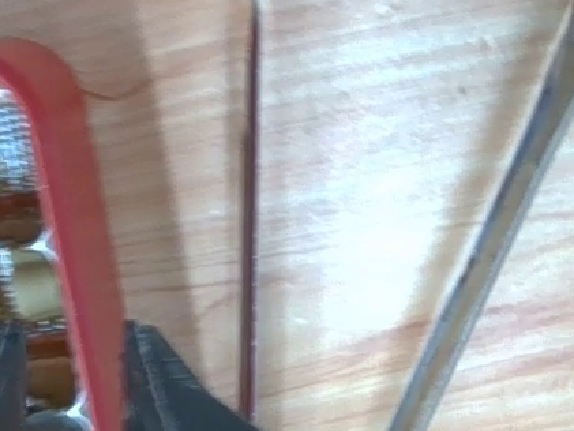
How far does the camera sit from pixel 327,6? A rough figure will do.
About 24 cm
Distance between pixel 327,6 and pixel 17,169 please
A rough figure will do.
About 9 cm
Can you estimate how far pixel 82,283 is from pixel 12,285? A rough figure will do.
About 4 cm
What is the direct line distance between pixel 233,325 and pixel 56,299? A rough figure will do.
About 5 cm
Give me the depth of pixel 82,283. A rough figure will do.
About 22 cm
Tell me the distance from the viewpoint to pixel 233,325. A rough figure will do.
About 26 cm
